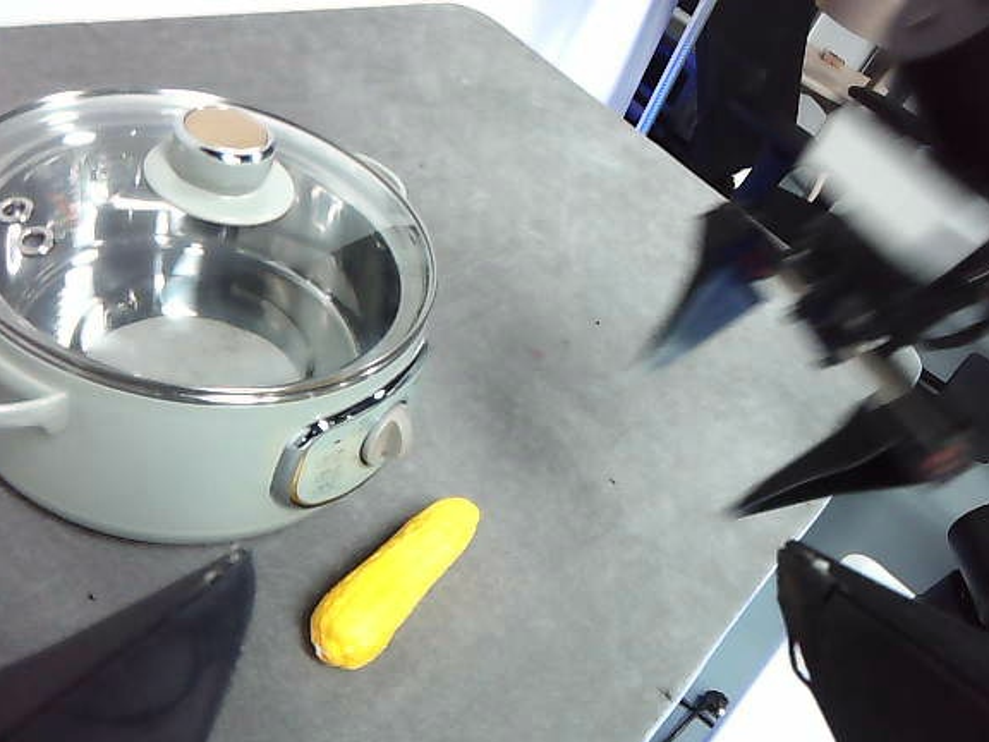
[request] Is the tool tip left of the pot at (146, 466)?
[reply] no
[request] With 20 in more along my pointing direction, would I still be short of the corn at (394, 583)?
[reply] no
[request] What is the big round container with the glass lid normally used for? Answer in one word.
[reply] Cooking
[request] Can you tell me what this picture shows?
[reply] A pale green electric pot with a clear lid and a yellow corn-like item sit on a grey table, with dark gripper fingers at the edges and another blurry gripper on the right.
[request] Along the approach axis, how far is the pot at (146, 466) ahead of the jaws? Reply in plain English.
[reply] I'd say 8.4 in.
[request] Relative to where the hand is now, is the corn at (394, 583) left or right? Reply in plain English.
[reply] Left, that's it.
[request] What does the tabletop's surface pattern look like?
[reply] It is a mottled grey, with soft lighter and darker patches.
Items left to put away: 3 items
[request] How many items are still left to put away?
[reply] There are 3 items left to put away.
